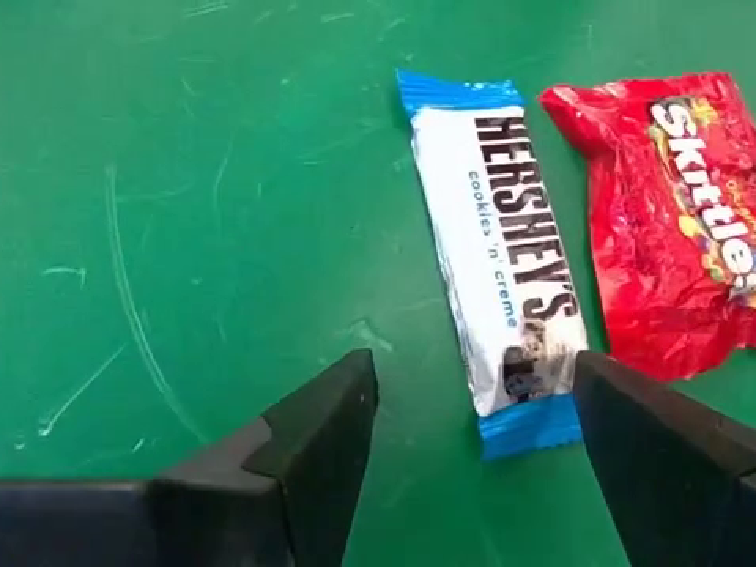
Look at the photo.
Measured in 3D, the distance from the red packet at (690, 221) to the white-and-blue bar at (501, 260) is 2.0 inches.
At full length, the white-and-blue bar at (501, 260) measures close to 3.5 inches.
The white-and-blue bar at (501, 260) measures 1.1 inches across.
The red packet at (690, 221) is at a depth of 4.9 inches.
